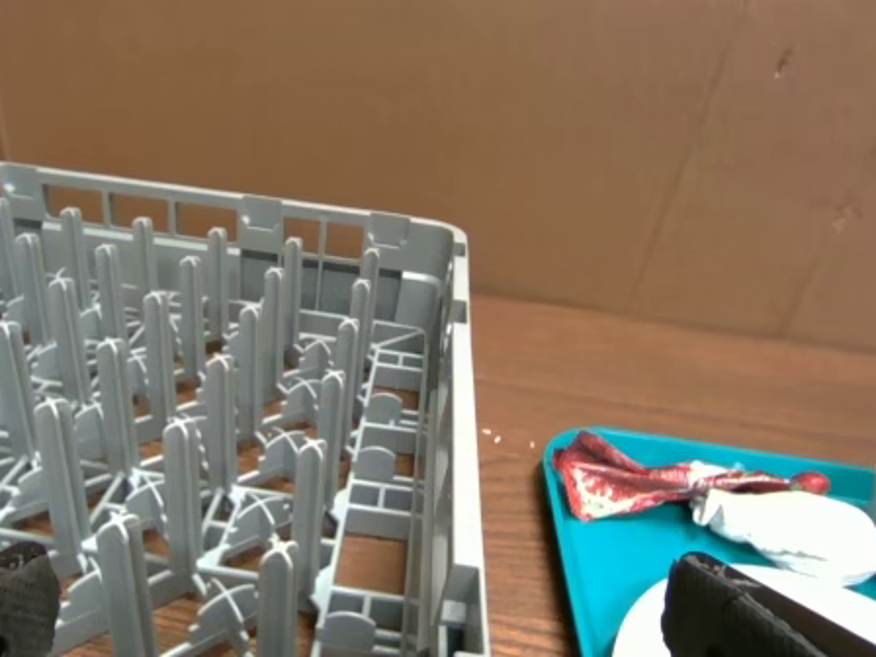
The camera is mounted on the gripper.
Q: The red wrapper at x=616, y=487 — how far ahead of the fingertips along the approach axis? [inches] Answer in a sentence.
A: Along the gripper's pointing direction, the red wrapper at x=616, y=487 lies ahead of the fingertips by 8.5 inches.
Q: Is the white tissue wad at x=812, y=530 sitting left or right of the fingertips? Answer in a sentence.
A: Relative to the gripper, the white tissue wad at x=812, y=530 is on the right.
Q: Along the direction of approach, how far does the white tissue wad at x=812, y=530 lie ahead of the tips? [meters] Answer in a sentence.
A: Looking down the gripper's axis, the fingertips are behind the white tissue wad at x=812, y=530 by 0.175 meters.
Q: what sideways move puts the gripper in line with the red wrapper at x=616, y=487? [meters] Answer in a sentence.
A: To line the gripper up with the red wrapper at x=616, y=487, it needs to move 0.143 meters to the right.
